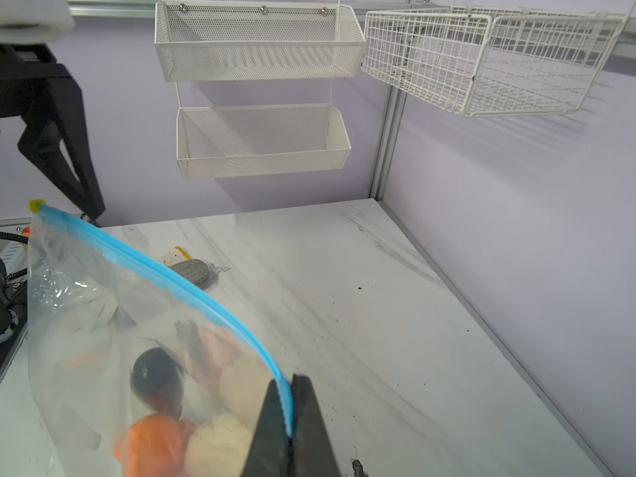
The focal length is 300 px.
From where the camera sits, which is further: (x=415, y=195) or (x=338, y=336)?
(x=415, y=195)

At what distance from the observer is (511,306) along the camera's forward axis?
51.2 centimetres

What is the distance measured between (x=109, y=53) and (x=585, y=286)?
81.2cm

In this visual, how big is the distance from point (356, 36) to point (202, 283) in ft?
1.588

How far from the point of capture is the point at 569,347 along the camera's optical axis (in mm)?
437

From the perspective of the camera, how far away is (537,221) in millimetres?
455

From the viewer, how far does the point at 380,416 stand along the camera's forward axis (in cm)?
40.5

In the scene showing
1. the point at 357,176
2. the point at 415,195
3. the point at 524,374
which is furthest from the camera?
the point at 357,176

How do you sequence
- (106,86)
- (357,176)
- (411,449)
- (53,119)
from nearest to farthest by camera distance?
(53,119) → (411,449) → (106,86) → (357,176)

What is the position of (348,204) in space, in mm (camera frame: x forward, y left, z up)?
(783, -74, 84)

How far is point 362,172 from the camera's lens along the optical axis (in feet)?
2.662

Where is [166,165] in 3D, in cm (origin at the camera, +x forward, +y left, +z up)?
(64.8, 34.8, 15.6)

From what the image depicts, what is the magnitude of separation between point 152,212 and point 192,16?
415 mm

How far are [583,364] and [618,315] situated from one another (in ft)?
0.262

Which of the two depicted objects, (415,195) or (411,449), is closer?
(411,449)

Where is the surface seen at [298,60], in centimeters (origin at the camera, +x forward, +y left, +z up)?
(47.7, 3.3, 27.3)

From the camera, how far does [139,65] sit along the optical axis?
20.84 inches

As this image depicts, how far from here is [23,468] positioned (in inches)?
12.28

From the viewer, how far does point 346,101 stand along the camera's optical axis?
2.273 ft

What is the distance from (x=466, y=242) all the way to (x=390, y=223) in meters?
0.185

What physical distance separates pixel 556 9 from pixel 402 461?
21.22 inches

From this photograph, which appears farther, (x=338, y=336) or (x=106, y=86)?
(x=106, y=86)

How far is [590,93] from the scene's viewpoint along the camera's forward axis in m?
0.376
